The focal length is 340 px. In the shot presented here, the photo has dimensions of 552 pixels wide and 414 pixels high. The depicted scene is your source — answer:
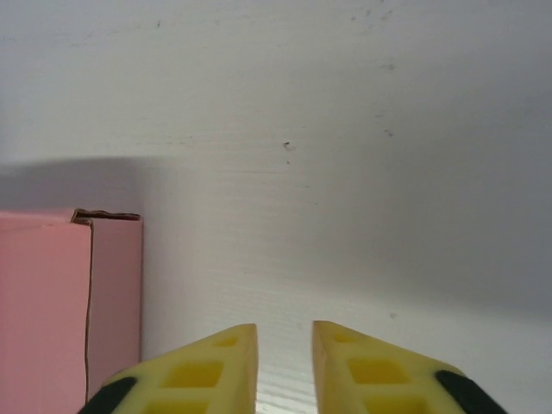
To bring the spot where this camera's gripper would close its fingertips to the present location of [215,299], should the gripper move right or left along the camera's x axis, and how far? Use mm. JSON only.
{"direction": "left", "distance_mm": 30}

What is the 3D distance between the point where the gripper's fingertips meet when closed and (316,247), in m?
0.054

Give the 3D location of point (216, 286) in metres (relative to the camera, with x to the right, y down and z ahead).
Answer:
(-0.028, 0.036, 0.153)

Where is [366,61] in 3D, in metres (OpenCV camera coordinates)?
(0.037, -0.061, 0.140)

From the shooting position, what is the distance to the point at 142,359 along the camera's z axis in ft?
0.532

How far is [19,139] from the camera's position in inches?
7.39

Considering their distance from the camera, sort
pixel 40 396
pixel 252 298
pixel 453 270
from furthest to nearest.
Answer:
1. pixel 40 396
2. pixel 252 298
3. pixel 453 270

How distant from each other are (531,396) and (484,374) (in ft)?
0.052

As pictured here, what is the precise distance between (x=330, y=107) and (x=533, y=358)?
122 mm

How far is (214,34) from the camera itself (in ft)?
0.521

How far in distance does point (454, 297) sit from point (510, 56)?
0.094 meters

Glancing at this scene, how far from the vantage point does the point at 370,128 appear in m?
0.139

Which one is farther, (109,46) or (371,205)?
(109,46)

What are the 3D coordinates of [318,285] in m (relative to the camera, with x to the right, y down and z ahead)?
(0.017, 0.033, 0.141)

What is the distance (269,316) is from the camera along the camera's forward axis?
0.480 ft

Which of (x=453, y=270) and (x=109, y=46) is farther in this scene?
(x=109, y=46)

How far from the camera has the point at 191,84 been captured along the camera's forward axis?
0.161m

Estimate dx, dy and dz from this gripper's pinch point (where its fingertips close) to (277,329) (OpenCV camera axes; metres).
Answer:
(-0.001, 0.017, 0.052)

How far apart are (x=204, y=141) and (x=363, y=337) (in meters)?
0.114

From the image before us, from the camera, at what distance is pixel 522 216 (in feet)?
0.404

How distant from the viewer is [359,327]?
5.38 inches

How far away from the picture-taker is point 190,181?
15.9 cm

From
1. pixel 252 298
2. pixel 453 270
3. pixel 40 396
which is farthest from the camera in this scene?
pixel 40 396

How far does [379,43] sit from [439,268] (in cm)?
9.4

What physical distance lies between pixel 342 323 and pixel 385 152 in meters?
0.072

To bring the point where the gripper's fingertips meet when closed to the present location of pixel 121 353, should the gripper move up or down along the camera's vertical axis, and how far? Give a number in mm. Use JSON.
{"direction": "down", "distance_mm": 31}
